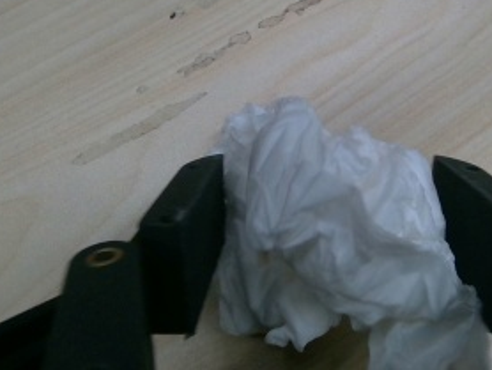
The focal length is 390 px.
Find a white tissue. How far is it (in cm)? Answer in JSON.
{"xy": [337, 250], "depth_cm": 7.3}
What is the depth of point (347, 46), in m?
0.136
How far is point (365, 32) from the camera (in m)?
0.138
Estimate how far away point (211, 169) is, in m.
0.087
